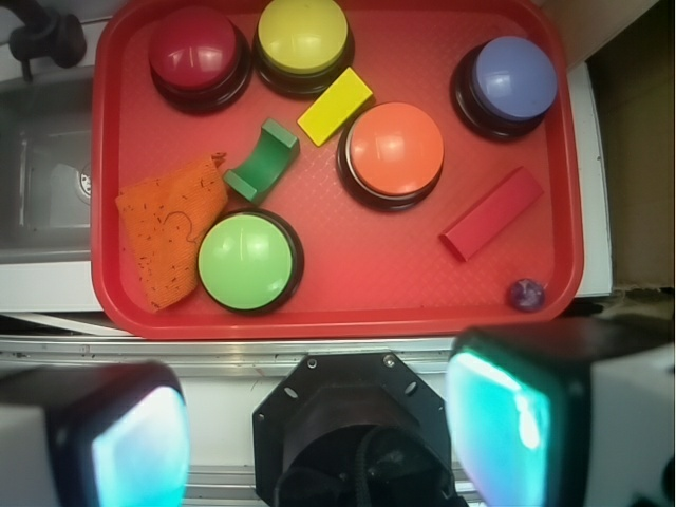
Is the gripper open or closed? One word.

Open

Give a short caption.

Colorful buttons and blocks on a tray

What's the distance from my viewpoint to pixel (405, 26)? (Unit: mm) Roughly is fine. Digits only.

300

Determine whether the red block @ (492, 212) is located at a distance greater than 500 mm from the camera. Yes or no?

No

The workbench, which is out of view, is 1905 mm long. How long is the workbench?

The workbench is 1905 mm long.

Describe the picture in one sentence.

A gripper is held over a red tray containing five colorful round buttons, a few blocks, an orange cloth and a small dark purple ball, with part of a sink at the left.

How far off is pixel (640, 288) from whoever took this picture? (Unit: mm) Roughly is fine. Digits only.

287

